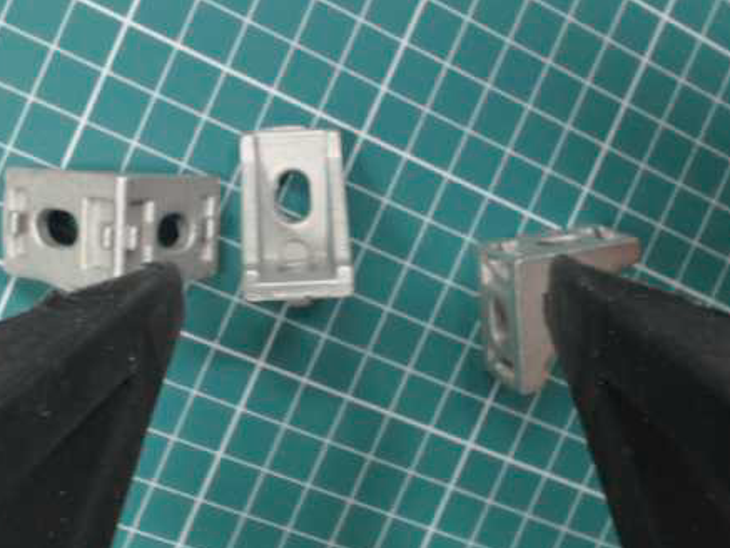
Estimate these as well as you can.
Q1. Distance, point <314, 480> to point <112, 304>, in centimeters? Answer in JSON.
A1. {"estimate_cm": 10.3}

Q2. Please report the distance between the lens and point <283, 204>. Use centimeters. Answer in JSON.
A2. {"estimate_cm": 20.8}

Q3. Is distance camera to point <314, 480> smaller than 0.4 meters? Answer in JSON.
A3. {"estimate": true}

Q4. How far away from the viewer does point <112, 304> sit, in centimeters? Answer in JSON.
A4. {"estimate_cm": 12.8}

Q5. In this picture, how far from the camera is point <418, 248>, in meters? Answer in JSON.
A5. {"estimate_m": 0.216}

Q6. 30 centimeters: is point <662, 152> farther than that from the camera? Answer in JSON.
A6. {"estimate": false}

